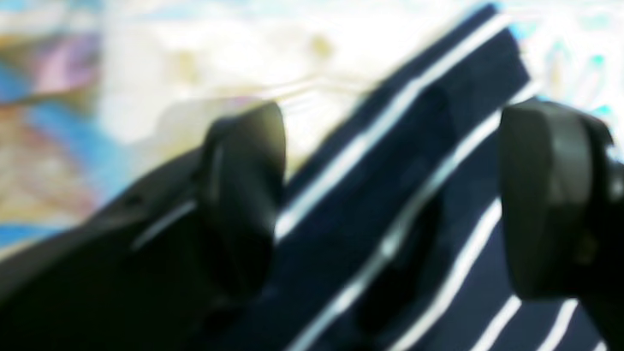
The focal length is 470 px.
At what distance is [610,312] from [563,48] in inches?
4.27

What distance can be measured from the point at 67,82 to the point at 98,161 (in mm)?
17

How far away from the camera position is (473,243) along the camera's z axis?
14.4 cm

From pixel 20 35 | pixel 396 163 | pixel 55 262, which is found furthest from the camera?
pixel 396 163

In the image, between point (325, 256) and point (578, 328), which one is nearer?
point (325, 256)

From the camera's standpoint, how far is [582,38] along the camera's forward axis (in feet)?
0.498

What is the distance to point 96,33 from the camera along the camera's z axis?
106 millimetres

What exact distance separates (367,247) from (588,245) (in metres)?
0.066

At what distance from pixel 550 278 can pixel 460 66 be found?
0.077m

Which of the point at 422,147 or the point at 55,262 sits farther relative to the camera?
the point at 422,147

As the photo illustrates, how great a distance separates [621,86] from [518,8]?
0.061 meters

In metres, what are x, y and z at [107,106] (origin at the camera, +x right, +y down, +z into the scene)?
(-0.042, -0.015, 0.108)

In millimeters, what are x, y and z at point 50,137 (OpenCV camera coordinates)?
(-51, -8, 105)

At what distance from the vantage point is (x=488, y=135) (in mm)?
142

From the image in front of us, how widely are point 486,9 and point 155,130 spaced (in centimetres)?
10.0

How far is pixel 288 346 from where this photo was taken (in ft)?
0.417

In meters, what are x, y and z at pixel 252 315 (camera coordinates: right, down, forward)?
(-0.014, 0.035, 0.123)

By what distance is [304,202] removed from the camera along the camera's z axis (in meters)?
0.125

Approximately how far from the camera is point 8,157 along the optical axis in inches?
4.08

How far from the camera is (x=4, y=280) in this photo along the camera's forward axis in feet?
0.208

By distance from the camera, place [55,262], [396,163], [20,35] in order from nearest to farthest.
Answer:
1. [55,262]
2. [20,35]
3. [396,163]

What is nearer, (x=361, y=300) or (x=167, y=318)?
(x=167, y=318)

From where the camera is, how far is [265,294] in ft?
0.407
